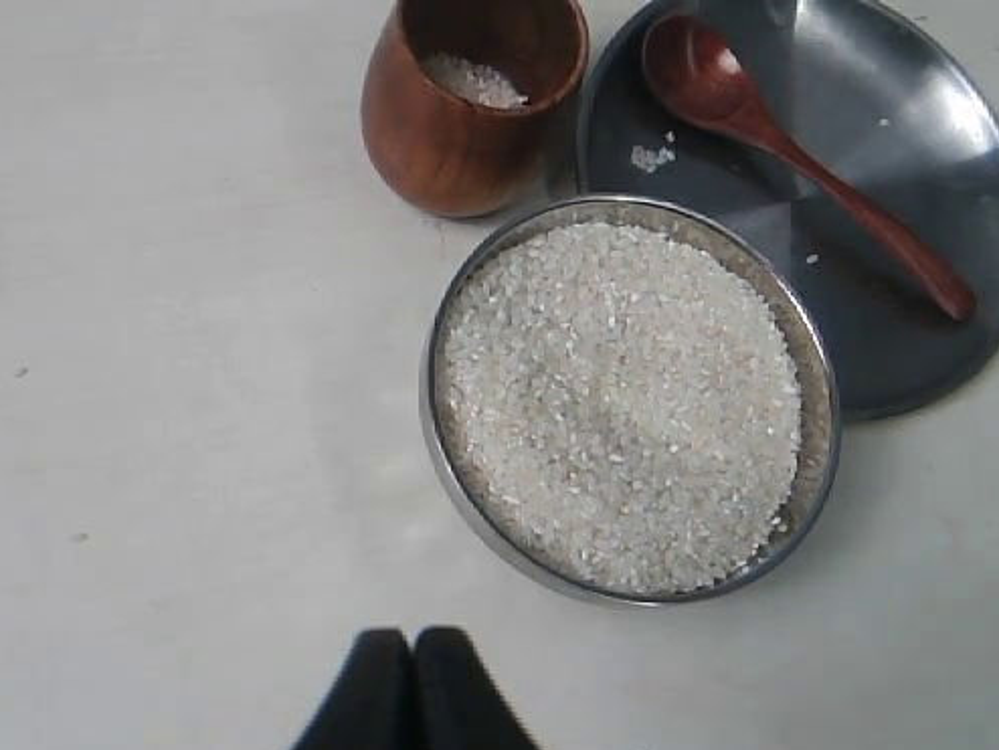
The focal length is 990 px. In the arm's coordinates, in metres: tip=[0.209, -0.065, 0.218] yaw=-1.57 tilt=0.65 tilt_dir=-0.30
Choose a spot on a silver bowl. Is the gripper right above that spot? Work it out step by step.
Silver bowl: pixel (460, 494)
Where the gripper would land: (256, 701)
Error right in the image ≈ 0.053 m
Error up in the image ≈ 0.060 m
Image right, in the arm's axes = (cos(yaw), sin(yaw)) = (cos(-1.57), sin(-1.57)) = (0.001, -1.000)
Image up, in the arm's axes = (-sin(yaw), cos(yaw)) = (1.000, 0.001)
Move = error right × image right + error up × image up = 0.053 × (0.001, -1.000) + 0.060 × (1.000, 0.001) = (0.060, -0.053) m
Target = tip + move = (0.209, -0.065) + (0.060, -0.053) = (0.269, -0.118) m
Length of the move = √(0.060² + (-0.053)²) = 0.080 m
Lined up (within 0.02 m)? 0.080 ≥ 0.02, so no
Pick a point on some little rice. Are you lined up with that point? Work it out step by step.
Little rice: pixel (474, 77)
Where the gripper would land: (256, 701)
Error right in the image ≈ 0.073 m
Error up in the image ≈ 0.231 m
Image right, in the arm's axes = (cos(yaw), sin(yaw)) = (cos(-1.57), sin(-1.57)) = (0.001, -1.000)
Image up, in the arm's axes = (-sin(yaw), cos(yaw)) = (1.000, 0.001)
Move = error right × image right + error up × image up = 0.073 × (0.001, -1.000) + 0.231 × (1.000, 0.001) = (0.231, -0.073) m
Target = tip + move = (0.209, -0.065) + (0.231, -0.073) = (0.440, -0.138) m
Length of the move = √(0.231² + (-0.073)²) = 0.242 m
Lined up (within 0.02 m)? 0.242 ≥ 0.02, so no
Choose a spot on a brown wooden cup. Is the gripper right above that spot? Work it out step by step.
Brown wooden cup: pixel (464, 122)
Where the gripper would land: (256, 701)
Error right in the image ≈ 0.055 m
Error up in the image ≈ 0.184 m
Image right, in the arm's axes = (cos(yaw), sin(yaw)) = (cos(-1.57), sin(-1.57)) = (0.001, -1.000)
Image up, in the arm's axes = (-sin(yaw), cos(yaw)) = (1.000, 0.001)
Move = error right × image right + error up × image up = 0.055 × (0.001, -1.000) + 0.184 × (1.000, 0.001) = (0.184, -0.055) m
Target = tip + move = (0.209, -0.065) + (0.184, -0.055) = (0.393, -0.120) m
Length of the move = √(0.184² + (-0.055)²) = 0.192 m
Lined up (within 0.02 m)? 0.192 ≥ 0.02, so no
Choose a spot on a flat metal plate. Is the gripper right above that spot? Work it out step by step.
Flat metal plate: pixel (949, 164)
Where the gripper would land: (256, 701)
Error right in the image ≈ 0.292 m
Error up in the image ≈ 0.227 m
Image right, in the arm's axes = (cos(yaw), sin(yaw)) = (cos(-1.57), sin(-1.57)) = (0.001, -1.000)
Image up, in the arm's axes = (-sin(yaw), cos(yaw)) = (1.000, 0.001)
Move = error right × image right + error up × image up = 0.292 × (0.001, -1.000) + 0.227 × (1.000, 0.001) = (0.227, -0.292) m
Target = tip + move = (0.209, -0.065) + (0.227, -0.292) = (0.436, -0.357) m
Length of the move = √(0.227² + (-0.292)²) = 0.370 m
Lined up (within 0.02 m)? 0.370 ≥ 0.02, so no
